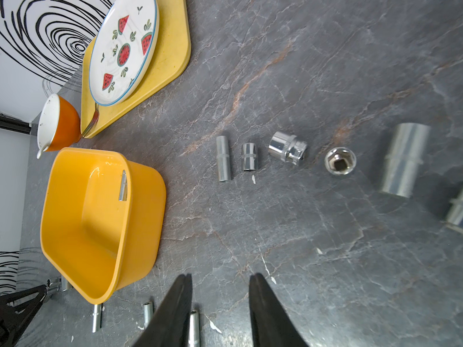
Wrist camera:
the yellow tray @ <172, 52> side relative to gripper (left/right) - left
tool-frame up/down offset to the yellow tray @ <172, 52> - 109 millimetres up
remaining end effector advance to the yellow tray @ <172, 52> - 277 millimetres
